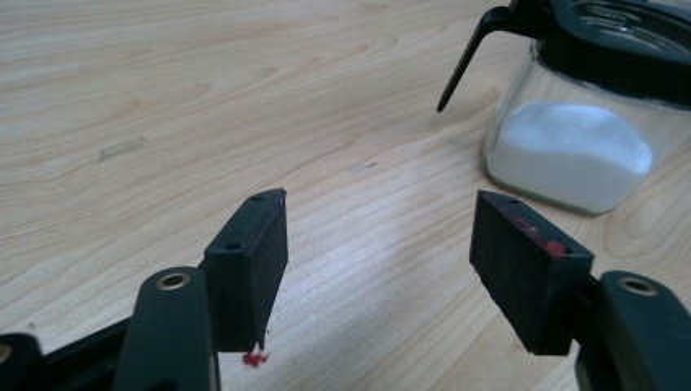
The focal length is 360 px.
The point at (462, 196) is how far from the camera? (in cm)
Roughly 18.5 cm
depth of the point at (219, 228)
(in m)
Roughly 0.156 m
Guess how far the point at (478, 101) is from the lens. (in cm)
Roughly 25.0 cm
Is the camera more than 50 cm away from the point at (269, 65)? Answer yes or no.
No
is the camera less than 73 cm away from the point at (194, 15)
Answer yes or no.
Yes
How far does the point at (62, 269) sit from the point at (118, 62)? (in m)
Roughly 0.162 m
